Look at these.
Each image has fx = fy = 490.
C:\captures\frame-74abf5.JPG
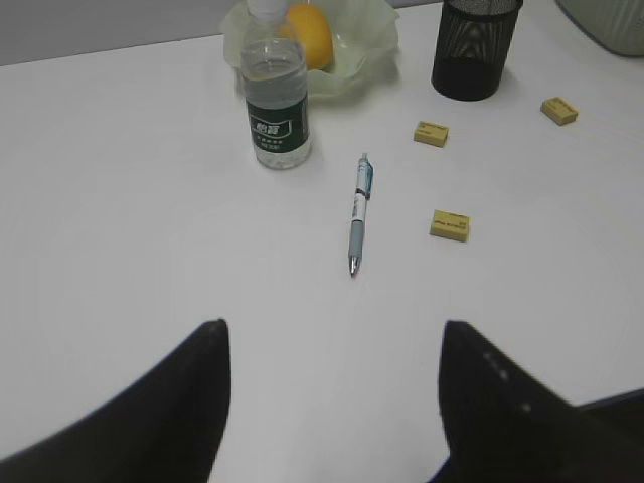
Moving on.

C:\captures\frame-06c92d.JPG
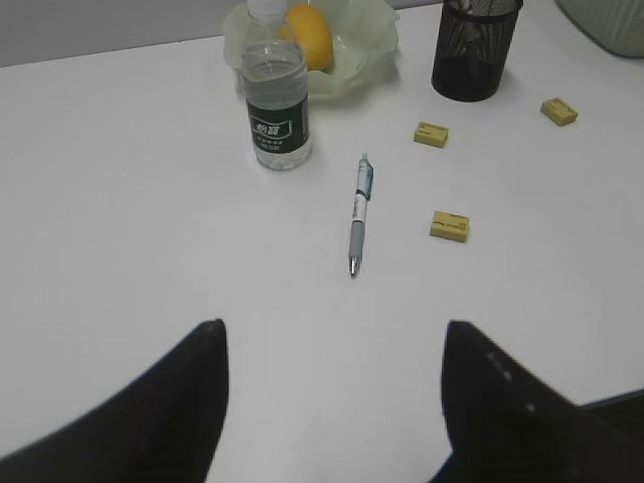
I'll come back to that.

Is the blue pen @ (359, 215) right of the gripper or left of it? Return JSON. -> {"answer": "right"}
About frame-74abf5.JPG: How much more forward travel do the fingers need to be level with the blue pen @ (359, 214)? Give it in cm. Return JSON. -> {"answer_cm": 32.5}
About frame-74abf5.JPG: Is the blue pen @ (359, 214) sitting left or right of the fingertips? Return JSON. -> {"answer": "right"}
